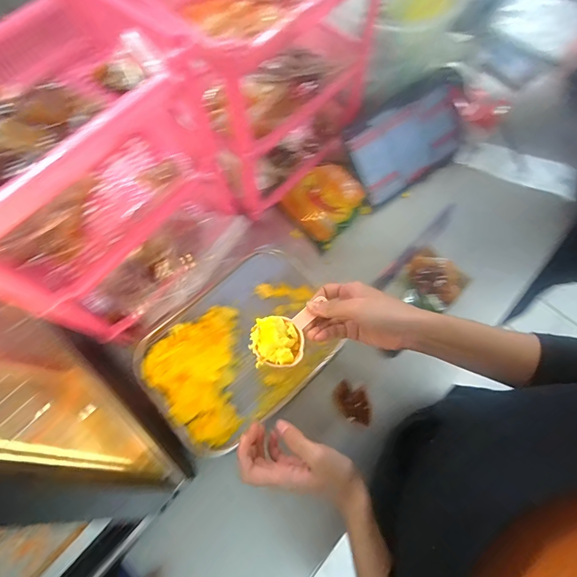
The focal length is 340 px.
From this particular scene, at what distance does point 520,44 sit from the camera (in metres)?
0.885

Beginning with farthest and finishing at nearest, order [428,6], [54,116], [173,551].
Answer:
[428,6]
[173,551]
[54,116]

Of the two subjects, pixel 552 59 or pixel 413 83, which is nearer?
pixel 413 83

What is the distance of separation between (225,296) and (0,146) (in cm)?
34.5

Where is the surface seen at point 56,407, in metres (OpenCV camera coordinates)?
(-0.267, 0.136, 0.394)

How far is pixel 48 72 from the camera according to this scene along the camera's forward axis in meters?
0.385

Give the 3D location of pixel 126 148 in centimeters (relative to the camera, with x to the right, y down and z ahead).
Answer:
(-23.7, -20.5, 50.2)

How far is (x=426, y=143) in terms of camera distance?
684 millimetres

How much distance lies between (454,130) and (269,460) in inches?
27.34

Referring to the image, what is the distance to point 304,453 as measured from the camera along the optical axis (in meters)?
0.343

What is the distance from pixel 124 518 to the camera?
0.331m

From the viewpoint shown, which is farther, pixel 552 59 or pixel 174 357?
pixel 552 59

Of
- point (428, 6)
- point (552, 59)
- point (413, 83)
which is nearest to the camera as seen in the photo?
point (413, 83)

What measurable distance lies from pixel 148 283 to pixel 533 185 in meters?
0.751

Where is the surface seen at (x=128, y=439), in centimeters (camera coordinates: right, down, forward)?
(-18.5, 17.5, 39.7)

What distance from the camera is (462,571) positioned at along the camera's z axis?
0.329 m

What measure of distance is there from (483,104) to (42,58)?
73.6cm

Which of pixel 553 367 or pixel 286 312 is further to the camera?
pixel 286 312

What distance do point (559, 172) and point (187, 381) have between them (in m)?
0.809

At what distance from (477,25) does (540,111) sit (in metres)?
0.334

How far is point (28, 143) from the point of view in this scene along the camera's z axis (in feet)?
1.064

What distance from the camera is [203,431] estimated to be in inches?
18.71

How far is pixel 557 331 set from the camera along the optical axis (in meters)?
1.552
